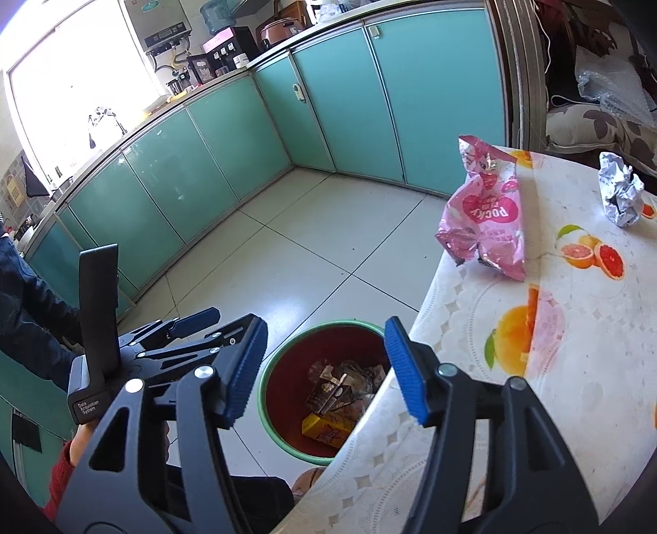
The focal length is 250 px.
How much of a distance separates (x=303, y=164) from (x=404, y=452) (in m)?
1.558

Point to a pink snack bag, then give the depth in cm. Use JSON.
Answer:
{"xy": [489, 214], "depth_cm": 17.5}

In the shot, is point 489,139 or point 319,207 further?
point 319,207

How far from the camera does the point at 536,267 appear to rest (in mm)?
145

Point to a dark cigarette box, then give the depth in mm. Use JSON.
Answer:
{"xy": [329, 394], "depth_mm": 447}

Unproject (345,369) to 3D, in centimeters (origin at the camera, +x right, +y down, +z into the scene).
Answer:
(3.8, 22.6, 47.8)

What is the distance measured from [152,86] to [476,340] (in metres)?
2.029

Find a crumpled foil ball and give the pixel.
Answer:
(620,193)

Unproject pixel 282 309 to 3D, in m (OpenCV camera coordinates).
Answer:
(-0.149, 0.172, 0.821)

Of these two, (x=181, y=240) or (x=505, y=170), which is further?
(x=181, y=240)

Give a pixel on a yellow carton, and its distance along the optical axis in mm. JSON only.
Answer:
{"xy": [327, 429], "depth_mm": 379}

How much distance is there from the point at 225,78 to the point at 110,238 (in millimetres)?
1069

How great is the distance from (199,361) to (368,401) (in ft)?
1.295

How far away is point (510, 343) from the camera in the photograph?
121 mm

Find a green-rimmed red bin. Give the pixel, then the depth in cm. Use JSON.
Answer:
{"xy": [283, 436], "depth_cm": 32.7}

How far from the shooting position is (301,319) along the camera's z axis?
2.529ft

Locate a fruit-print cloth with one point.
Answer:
(534, 370)

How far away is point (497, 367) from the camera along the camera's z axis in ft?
0.378

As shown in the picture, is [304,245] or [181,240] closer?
[304,245]

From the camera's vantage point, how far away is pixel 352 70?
746mm

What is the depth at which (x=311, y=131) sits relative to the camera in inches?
46.55

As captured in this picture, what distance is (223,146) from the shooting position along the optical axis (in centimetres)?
124.1

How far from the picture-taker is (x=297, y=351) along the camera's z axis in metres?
0.444
